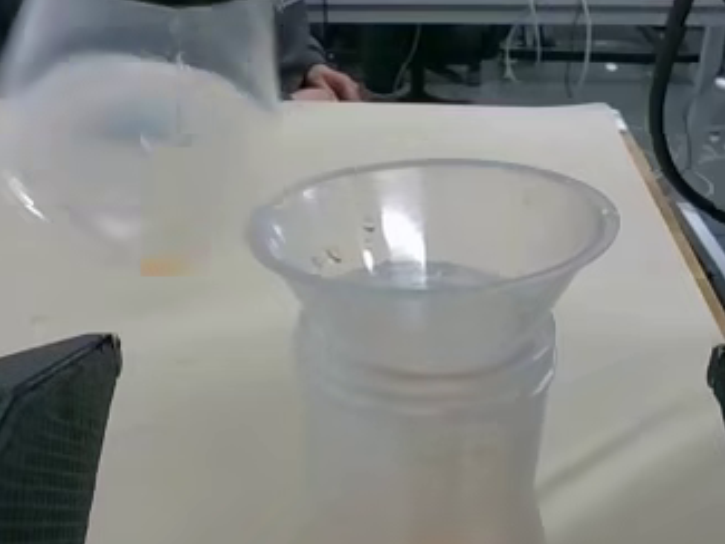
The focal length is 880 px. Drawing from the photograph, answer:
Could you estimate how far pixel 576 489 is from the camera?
0.279 meters

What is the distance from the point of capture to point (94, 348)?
96 millimetres

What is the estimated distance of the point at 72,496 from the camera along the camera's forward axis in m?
0.083

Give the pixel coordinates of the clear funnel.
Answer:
(436, 232)

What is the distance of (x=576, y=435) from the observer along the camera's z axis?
306 millimetres
